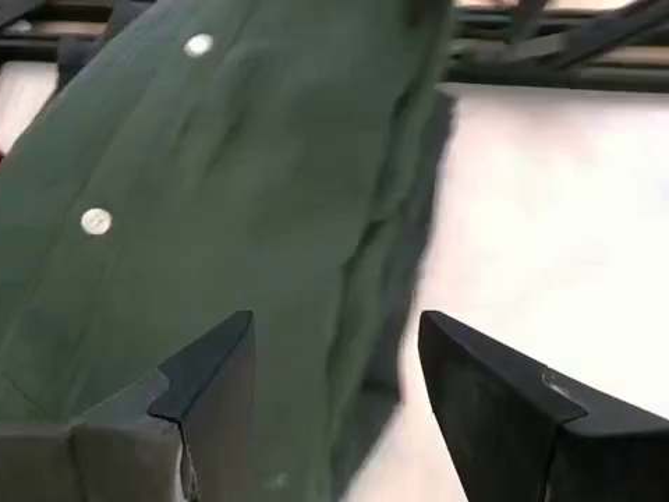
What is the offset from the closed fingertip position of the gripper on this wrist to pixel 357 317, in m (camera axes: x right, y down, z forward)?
(0.010, 0.011, 0.106)

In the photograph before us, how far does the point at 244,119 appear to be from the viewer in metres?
0.226

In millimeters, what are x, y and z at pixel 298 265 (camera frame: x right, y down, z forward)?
(-17, 7, 211)

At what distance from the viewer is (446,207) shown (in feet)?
1.162

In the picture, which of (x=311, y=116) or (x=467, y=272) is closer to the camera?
(x=311, y=116)

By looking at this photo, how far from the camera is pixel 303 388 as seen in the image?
19.6 cm

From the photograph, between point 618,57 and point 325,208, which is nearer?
point 325,208

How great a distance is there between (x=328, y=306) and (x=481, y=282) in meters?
0.165

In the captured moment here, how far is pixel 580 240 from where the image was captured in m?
0.351

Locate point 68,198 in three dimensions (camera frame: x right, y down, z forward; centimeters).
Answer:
(-12.4, -2.4, 20.0)

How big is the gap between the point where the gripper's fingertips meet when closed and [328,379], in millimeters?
99

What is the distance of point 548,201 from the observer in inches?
14.24

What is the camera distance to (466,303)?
326 mm

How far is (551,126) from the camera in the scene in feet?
1.276

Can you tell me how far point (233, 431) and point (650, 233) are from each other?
37.5 centimetres

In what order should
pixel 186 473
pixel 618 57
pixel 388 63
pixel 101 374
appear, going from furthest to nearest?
1. pixel 618 57
2. pixel 388 63
3. pixel 101 374
4. pixel 186 473

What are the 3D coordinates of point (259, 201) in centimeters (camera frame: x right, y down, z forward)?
(-3.6, -2.4, 21.7)

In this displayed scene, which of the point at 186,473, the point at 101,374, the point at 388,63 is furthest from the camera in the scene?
the point at 388,63

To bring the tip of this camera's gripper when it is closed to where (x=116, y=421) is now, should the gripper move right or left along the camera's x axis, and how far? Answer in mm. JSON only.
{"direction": "left", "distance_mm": 29}

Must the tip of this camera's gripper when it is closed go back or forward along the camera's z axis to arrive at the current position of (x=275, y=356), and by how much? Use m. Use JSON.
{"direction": "forward", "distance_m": 0.087}

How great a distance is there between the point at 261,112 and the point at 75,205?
100mm

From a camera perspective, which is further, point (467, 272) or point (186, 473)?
point (467, 272)

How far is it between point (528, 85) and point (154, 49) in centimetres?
31.3

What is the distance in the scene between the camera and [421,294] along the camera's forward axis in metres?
0.326

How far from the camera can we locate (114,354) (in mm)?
182

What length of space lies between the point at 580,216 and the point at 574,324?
0.282ft

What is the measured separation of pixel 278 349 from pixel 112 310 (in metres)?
0.074
